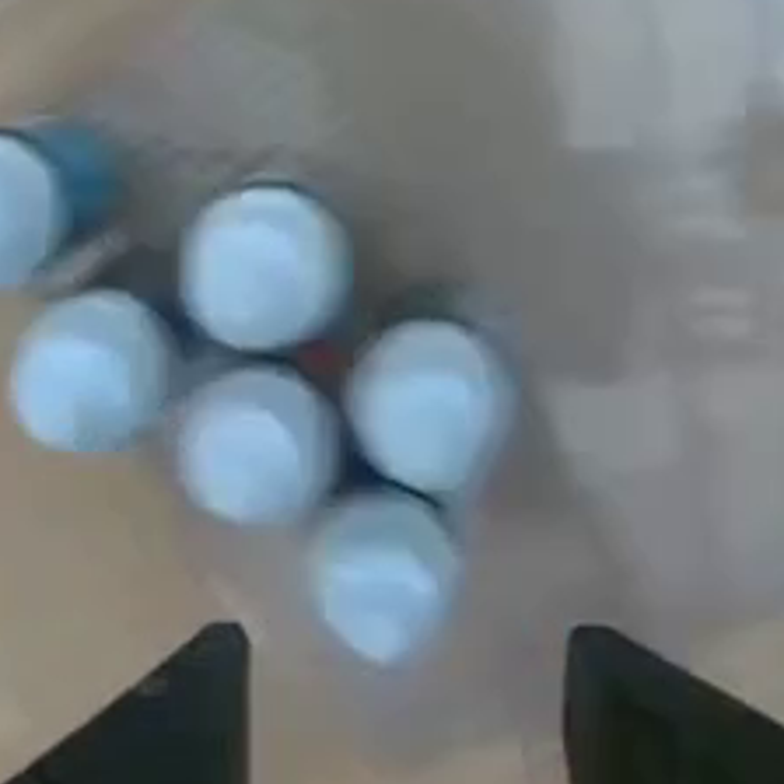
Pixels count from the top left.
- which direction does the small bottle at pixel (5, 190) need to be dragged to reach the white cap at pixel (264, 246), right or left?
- right
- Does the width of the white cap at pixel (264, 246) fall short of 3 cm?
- yes
